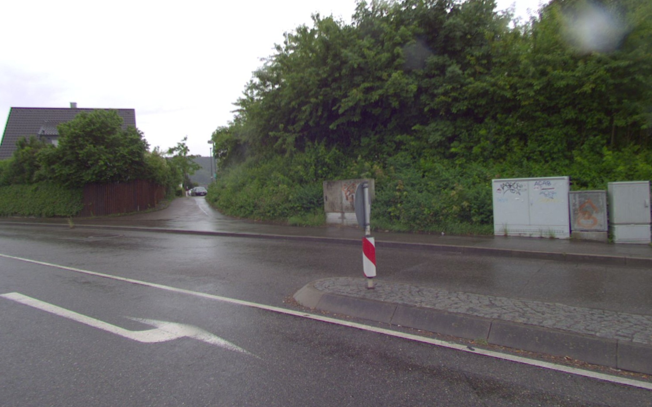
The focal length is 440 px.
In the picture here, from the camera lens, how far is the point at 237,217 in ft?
62.7

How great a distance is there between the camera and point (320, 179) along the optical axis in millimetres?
17268

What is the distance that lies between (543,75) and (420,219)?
6.22 meters

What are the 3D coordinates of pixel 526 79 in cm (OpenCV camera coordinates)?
(651, -395, 1455)

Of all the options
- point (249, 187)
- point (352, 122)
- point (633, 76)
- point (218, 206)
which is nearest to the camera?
point (633, 76)

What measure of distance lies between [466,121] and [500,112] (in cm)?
114

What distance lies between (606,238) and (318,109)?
1041 cm

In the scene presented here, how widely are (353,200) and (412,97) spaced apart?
4.33 metres

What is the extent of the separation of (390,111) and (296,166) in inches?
181

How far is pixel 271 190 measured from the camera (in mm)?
17985

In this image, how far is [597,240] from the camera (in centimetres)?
1121

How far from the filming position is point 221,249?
11.1 metres

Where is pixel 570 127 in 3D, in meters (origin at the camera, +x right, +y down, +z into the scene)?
(7.80, -2.37, 14.43)

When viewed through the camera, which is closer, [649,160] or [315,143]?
[649,160]

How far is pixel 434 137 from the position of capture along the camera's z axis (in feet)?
50.0

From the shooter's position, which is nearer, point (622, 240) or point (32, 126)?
point (622, 240)

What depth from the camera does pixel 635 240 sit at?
35.8 ft

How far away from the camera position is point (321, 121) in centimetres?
1748

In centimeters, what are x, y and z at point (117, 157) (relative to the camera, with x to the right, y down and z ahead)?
(-1060, -229, 2169)

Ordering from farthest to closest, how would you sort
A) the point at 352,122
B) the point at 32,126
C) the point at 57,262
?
the point at 32,126
the point at 352,122
the point at 57,262

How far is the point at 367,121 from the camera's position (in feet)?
59.4

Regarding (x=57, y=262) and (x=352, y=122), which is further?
(x=352, y=122)

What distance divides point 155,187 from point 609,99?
73.1 ft
